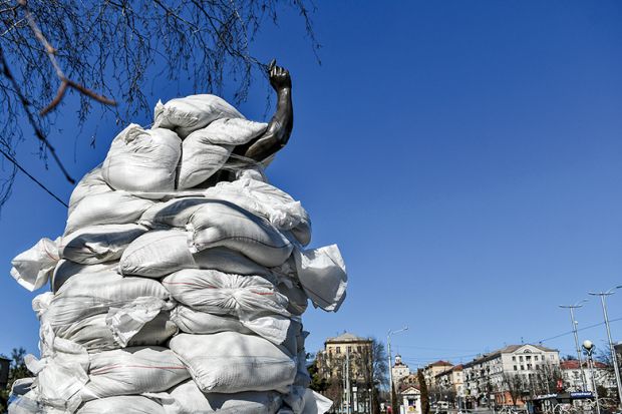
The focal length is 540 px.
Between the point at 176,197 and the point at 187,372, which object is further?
the point at 176,197

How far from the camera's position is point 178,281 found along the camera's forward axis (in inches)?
124

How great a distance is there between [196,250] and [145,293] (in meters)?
0.37

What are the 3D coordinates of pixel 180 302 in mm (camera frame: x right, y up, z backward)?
(-762, -555, -3172)

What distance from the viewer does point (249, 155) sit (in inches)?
163

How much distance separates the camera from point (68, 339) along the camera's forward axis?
3.09 metres

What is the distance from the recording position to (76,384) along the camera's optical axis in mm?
2879

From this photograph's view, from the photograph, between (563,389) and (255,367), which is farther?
(563,389)

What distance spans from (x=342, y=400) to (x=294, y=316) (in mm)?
38136

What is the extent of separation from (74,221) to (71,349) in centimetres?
91

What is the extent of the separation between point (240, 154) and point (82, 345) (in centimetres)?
176

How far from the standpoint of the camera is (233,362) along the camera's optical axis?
2.94m

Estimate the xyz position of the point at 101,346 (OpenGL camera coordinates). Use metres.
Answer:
(-1.16, -0.78, -3.03)

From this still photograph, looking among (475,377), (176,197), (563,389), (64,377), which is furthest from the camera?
(475,377)

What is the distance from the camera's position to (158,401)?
9.50 feet

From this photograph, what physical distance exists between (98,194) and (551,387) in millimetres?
51076

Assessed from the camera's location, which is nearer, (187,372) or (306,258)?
(187,372)

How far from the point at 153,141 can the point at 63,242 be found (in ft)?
2.84

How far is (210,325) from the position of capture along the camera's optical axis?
3.12 m

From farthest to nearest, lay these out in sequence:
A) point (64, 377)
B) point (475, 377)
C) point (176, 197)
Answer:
point (475, 377)
point (176, 197)
point (64, 377)

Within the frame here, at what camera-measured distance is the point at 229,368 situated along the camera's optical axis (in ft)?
9.57

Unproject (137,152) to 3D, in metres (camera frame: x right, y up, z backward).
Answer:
(-1.15, 0.36, -3.62)

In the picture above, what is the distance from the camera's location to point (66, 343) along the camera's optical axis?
119 inches
